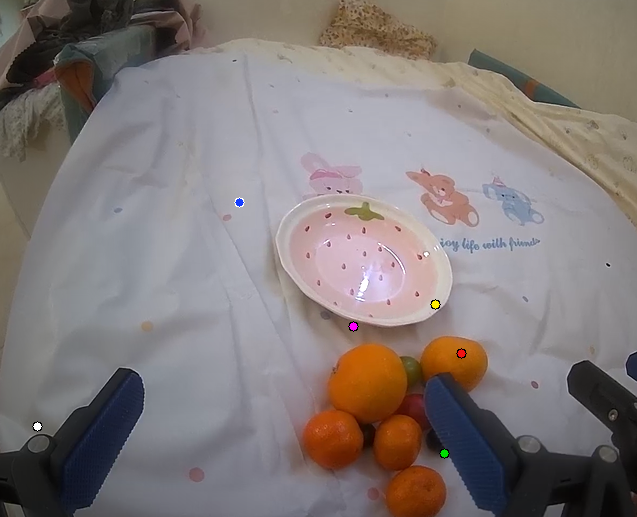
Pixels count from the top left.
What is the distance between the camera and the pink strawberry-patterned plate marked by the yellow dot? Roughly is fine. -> About 32 centimeters
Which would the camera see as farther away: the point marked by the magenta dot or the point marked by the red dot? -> The point marked by the magenta dot
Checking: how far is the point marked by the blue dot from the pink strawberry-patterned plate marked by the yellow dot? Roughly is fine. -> About 26 centimeters
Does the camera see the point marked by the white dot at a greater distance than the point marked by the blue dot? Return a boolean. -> False
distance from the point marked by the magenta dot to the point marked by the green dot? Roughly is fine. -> About 15 centimeters
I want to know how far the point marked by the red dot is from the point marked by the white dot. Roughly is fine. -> About 36 centimeters
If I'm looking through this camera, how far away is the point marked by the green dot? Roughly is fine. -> About 23 centimeters
